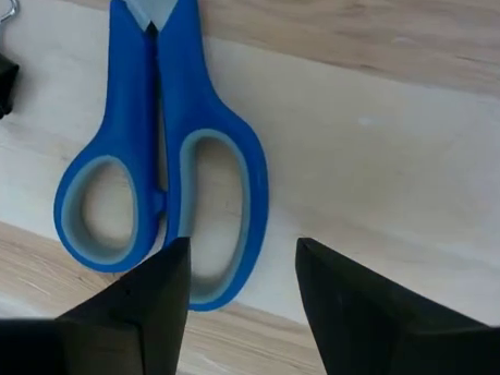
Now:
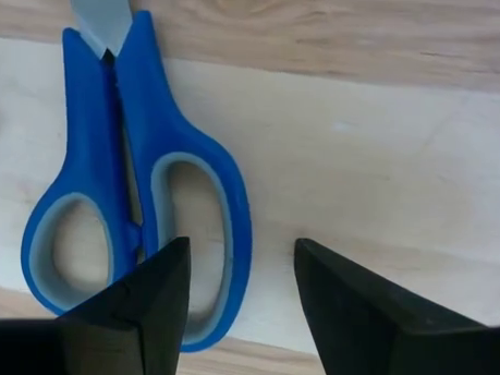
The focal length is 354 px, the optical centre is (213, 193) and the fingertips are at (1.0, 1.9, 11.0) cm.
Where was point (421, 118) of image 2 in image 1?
[445, 120]
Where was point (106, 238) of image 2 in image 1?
[133, 201]
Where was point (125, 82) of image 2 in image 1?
[165, 56]
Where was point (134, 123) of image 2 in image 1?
[170, 97]
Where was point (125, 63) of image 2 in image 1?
[167, 38]
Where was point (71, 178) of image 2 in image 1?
[105, 142]
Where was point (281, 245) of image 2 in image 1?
[295, 225]
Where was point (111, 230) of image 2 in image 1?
[138, 195]
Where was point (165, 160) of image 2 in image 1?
[194, 135]
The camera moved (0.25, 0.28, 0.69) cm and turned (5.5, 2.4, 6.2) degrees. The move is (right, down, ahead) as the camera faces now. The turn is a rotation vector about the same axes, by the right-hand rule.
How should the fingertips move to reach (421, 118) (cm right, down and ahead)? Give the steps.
In image 1: (445, 120)
Lens distortion: small
Corrected for the turn = (445, 120) rotated by (-5.5, -2.4, -6.2) degrees = (414, 134)
Disparity in y = 134 - 118 = 16 px
Pixels from centre = 134 - 193 = -59 px
Depth = (focal length * move down - pixels from centre * move ahead) / disparity = (354 * 0.28 - (-59) * 0.69) / 16 = (99.12 - (-40.71)) / 16 = 139.83 / 16 = 8.7 cm
Right of the camera = (x - centre x) * depth / focal length = (421 - 213) * 8.7 / 354 = 5.1 cm
Down from the camera = (y - centre y) * depth / focal length = (118 - 193) * 8.7 / 354 = -1.8 cm
Offset = (right, down, depth) - fingertips = (5.1, -1.8, 8.7) - (1.0, 1.9, 11.0) = (4.1, -3.7, -2.3) cm
Between the fingers? no
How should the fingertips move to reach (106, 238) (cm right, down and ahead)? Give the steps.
In image 1: (133, 201)
Lens distortion: small
Corrected for the turn = (133, 201) rotated by (-5.5, -2.4, -6.2) degrees = (120, 245)
Disparity in x = 120 - 106 = 14 px
Pixels from centre = 120 - 213 = -93 px
Depth = (focal length * move right - pixels from centre * move ahead) / disparity = (354 * 0.25 - (-93) * 0.69) / 14 = (88.5 - (-64.17)) / 14 = 152.67 / 14 = 10.9 cm
Right of the camera = (x - centre x) * depth / focal length = (106 - 213) * 10.9 / 354 = -3.3 cm
Down from the camera = (y - centre y) * depth / focal length = (238 - 193) * 10.9 / 354 = 1.4 cm
Offset = (right, down, depth) - fingertips = (-3.3, 1.4, 10.9) - (1.0, 1.9, 11.0) = (-4.3, -0.5, -0.1) cm
Between the fingers? maybe
